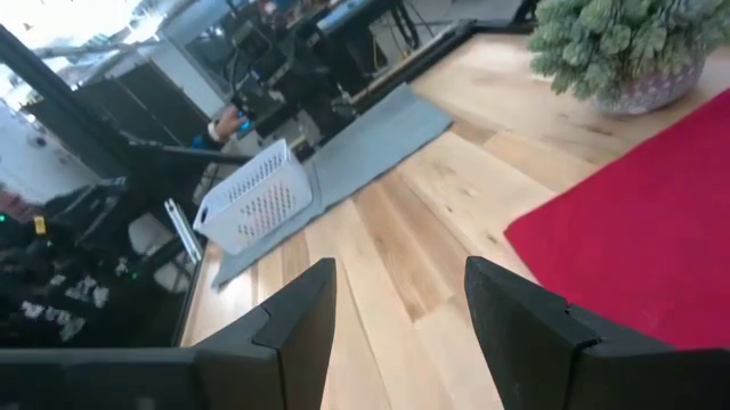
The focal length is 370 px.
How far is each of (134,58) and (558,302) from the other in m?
4.811

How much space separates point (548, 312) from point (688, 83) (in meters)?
0.352

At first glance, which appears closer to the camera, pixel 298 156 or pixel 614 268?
pixel 614 268

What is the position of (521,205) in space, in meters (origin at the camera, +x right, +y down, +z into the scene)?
(0.149, -0.002, 0.354)

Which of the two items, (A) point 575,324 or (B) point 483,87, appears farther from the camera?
(B) point 483,87

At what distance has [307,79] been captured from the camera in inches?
29.07

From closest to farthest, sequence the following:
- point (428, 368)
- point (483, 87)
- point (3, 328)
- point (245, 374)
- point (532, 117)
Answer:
1. point (245, 374)
2. point (428, 368)
3. point (532, 117)
4. point (483, 87)
5. point (3, 328)

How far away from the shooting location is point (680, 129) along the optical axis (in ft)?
0.977

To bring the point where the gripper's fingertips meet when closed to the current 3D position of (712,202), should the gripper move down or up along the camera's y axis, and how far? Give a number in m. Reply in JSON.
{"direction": "up", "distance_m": 0.022}

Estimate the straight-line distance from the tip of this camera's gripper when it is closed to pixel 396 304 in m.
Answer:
0.254

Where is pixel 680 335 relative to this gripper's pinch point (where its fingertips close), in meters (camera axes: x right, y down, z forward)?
(0.167, 0.054, 0.098)

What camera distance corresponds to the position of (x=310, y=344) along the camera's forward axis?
74 millimetres

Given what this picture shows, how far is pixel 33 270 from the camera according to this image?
74.2cm

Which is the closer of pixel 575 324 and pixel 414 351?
pixel 575 324

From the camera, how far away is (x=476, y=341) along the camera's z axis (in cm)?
28.0

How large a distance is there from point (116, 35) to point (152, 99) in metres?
0.736

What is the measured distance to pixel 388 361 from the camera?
0.310 m

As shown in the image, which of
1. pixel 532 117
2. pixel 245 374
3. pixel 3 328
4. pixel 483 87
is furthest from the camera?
pixel 3 328

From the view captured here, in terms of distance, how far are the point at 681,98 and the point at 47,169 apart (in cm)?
435.1

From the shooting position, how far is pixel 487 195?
393mm

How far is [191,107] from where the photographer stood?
13.921ft

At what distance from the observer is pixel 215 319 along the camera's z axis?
0.523 m

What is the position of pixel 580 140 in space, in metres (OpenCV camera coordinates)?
(0.218, -0.068, 0.374)

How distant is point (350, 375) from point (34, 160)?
4182 millimetres

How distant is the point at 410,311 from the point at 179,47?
183.75 inches

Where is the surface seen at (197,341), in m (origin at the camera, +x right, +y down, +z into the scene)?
(-0.233, 0.185, 0.507)

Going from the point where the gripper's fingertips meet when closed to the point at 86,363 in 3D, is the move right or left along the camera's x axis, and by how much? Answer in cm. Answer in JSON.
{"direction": "left", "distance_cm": 3.7}
